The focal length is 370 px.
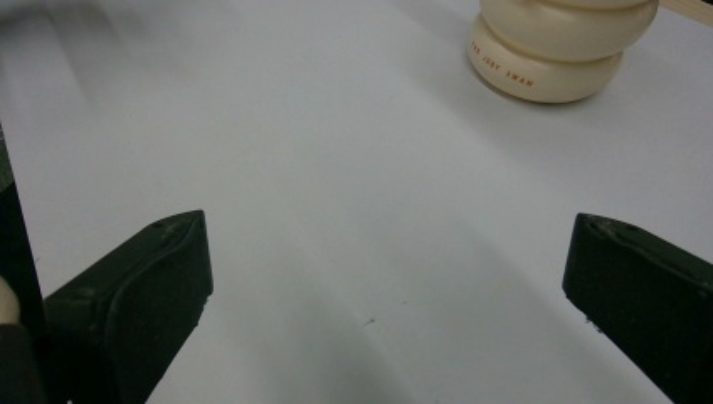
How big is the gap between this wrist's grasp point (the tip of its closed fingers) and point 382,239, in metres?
0.081

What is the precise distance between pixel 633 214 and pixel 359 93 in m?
0.181

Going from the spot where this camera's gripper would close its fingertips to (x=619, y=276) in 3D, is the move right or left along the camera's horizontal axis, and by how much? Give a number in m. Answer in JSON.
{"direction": "right", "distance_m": 0.046}

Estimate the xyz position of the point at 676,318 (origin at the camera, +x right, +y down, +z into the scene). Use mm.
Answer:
(57, 21, 65)

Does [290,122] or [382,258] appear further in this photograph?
[290,122]

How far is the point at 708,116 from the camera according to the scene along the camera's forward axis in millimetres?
244

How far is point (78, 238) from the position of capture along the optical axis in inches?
7.52

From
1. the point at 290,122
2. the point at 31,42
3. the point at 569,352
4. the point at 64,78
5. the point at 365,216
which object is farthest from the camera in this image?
the point at 31,42

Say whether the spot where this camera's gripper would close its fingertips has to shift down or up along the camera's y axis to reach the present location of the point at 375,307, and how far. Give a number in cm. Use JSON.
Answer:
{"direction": "down", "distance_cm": 4.3}

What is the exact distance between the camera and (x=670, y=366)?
0.066 meters

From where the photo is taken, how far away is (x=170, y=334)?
2.72 inches

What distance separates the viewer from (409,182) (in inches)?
8.38

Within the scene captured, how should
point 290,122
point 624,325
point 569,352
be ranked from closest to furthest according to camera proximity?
1. point 624,325
2. point 569,352
3. point 290,122

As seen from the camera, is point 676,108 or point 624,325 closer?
point 624,325

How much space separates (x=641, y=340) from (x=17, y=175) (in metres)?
0.295

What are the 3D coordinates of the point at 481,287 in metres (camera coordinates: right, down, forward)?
(0.061, 0.042, 0.178)

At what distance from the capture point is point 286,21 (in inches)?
12.16

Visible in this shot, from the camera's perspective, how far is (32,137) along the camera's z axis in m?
0.231

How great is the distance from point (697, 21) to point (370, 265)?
1.194 ft

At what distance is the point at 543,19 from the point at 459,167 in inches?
3.70

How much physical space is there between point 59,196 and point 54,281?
0.055m

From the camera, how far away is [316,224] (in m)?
0.197

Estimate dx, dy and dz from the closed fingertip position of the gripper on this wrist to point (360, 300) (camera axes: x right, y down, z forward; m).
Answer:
(-0.007, 0.040, 0.061)

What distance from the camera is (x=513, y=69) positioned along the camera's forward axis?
0.233 meters

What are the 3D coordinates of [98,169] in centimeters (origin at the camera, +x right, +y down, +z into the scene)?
(-15.4, -1.9, 21.7)

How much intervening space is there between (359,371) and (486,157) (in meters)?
0.144

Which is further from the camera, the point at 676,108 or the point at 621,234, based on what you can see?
the point at 676,108
